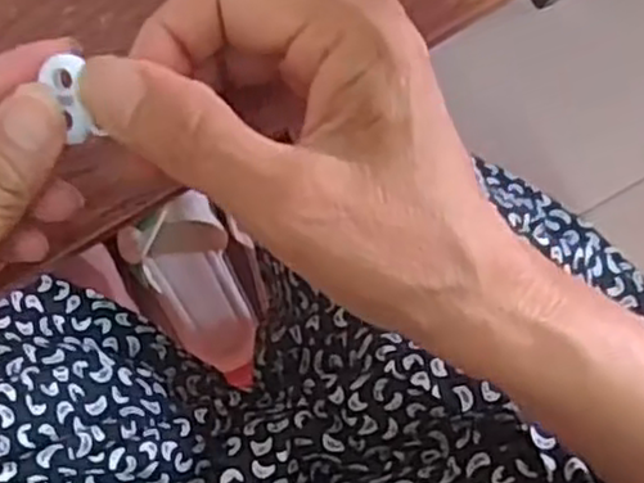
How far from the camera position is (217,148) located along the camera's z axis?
205 millimetres

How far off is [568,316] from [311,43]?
10.2 cm

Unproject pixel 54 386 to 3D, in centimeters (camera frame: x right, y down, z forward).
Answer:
(-12.9, 7.0, 39.8)

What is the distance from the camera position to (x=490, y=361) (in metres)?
0.24

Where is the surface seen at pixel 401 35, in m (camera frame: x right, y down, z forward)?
(0.019, -0.050, 0.221)

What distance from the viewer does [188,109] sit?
0.20 m

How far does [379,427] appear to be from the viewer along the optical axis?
0.40 m

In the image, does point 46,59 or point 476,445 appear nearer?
point 46,59

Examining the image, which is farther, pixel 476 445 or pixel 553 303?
pixel 476 445

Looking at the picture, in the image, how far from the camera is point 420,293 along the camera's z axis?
22.1 centimetres

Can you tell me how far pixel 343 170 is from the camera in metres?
0.21

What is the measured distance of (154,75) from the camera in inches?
8.32

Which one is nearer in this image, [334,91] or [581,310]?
[334,91]

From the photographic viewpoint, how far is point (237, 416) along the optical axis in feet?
1.49

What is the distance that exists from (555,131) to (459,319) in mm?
717

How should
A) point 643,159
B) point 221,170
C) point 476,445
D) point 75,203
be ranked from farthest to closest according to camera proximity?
point 643,159 → point 476,445 → point 75,203 → point 221,170

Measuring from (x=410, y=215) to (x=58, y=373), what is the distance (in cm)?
24.9

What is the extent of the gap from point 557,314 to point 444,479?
0.17 meters

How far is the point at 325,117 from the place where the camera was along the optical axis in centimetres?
22.1

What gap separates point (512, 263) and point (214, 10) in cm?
10.3

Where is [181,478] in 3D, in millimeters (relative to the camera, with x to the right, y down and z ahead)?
(-68, 116, 405)

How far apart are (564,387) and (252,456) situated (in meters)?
0.19

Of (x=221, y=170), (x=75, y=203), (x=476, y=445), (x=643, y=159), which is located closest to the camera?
(x=221, y=170)
